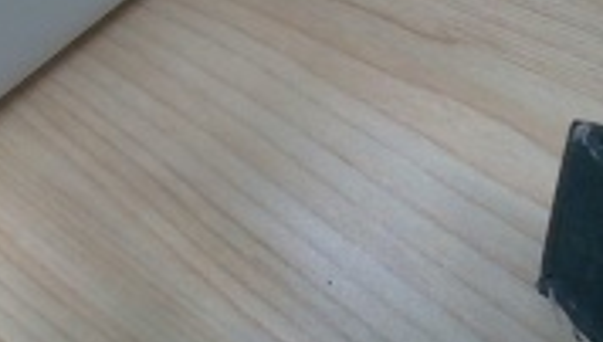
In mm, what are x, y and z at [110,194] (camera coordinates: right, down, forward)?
(-41, 5, 154)

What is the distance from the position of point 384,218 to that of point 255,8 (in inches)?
2.77

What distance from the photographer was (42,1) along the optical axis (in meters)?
0.16

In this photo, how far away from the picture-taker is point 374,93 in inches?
6.63

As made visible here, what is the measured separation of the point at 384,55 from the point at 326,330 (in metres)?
0.07

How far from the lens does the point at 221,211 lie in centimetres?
15.0

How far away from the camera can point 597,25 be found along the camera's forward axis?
178 millimetres

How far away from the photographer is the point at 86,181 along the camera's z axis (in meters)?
0.16

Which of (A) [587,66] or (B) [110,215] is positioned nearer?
(B) [110,215]

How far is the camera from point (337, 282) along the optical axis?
14.0cm

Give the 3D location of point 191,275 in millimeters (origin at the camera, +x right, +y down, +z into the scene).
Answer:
(-22, 20, 141)

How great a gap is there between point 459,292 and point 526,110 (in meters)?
0.05

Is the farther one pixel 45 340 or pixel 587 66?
pixel 587 66

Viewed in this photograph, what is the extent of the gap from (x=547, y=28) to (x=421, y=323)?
0.269ft

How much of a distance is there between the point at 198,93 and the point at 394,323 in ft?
0.23

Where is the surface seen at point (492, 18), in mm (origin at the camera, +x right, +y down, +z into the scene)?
(45, -36, 182)

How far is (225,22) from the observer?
0.608ft

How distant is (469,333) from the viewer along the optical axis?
0.13 meters

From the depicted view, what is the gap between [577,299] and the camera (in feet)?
0.32

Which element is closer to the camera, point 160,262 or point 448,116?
point 160,262
